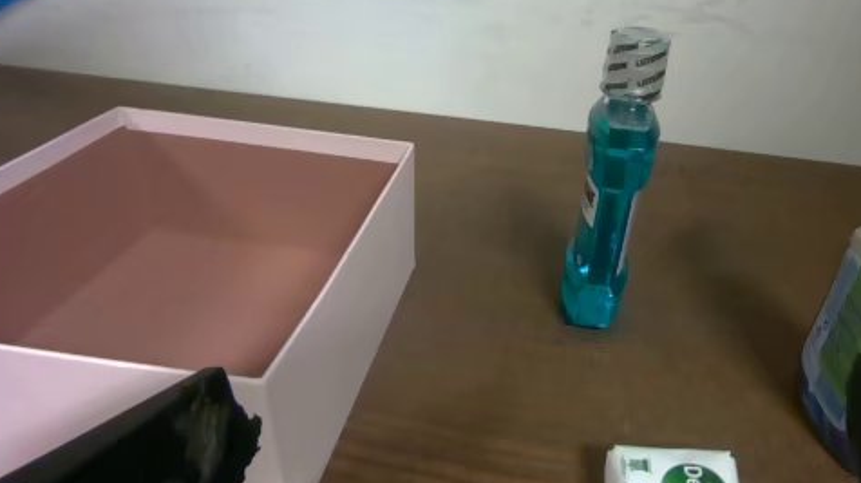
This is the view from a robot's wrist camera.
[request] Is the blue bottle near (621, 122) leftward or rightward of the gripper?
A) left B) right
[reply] B
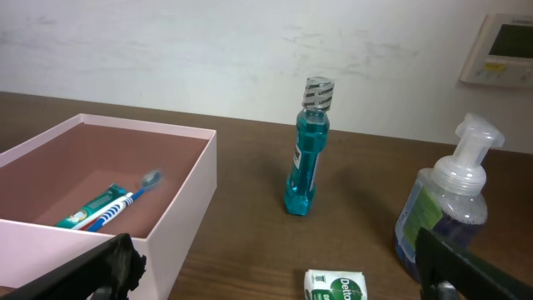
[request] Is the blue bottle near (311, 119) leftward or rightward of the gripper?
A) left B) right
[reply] B
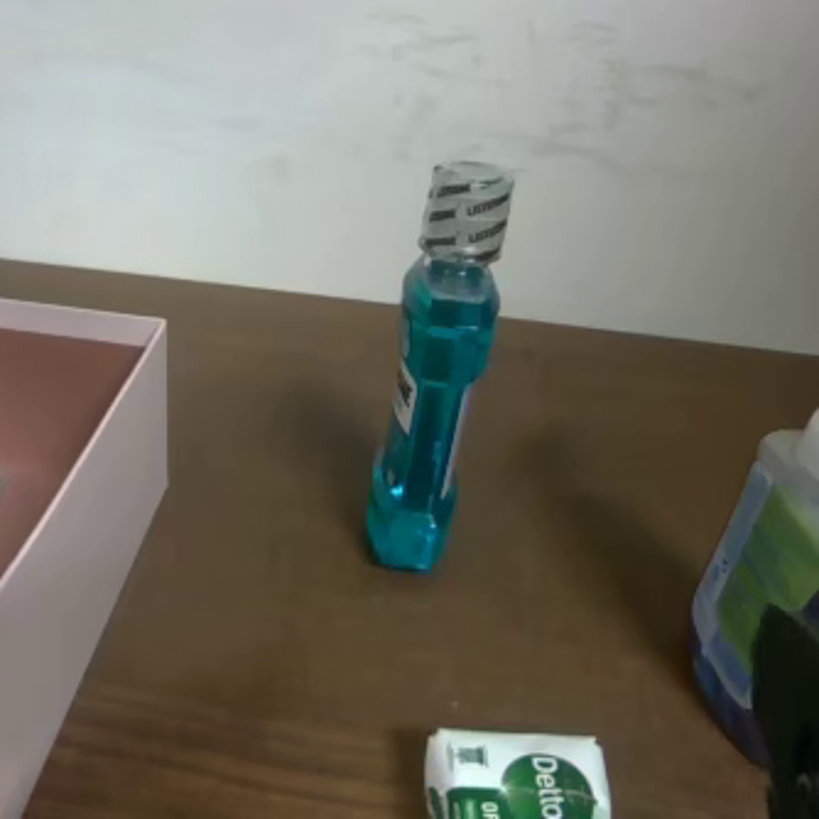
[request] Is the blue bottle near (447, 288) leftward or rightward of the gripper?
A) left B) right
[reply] B
